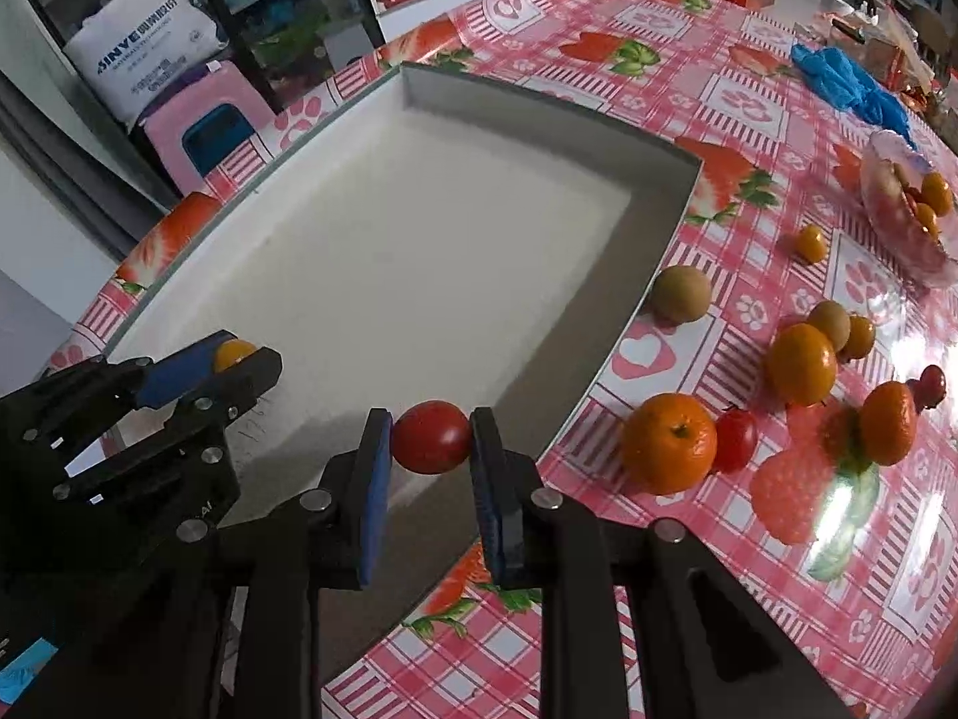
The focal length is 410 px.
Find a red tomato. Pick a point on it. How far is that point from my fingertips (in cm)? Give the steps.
Where the fingertips would meet: at (430, 431), depth: about 12.9 cm
Red tomato: at (432, 439), depth: about 10.8 cm
Ahead = object depth - fingertip depth = 10.8 - 12.9 = -2.1 cm
Right of the fingertips: about 0.0 cm
Down from the fingertips: about -0.4 cm
Total distance = sqrt(ahead^2 + right^2 + down^2) = sqrt((-2.1)^2 + 0.0^2 + (-0.4)^2) = 2.1 cm
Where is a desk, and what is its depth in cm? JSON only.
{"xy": [739, 95], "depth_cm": 22.8}
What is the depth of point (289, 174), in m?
0.241
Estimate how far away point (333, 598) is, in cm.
13.8
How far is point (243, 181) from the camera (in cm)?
25.2
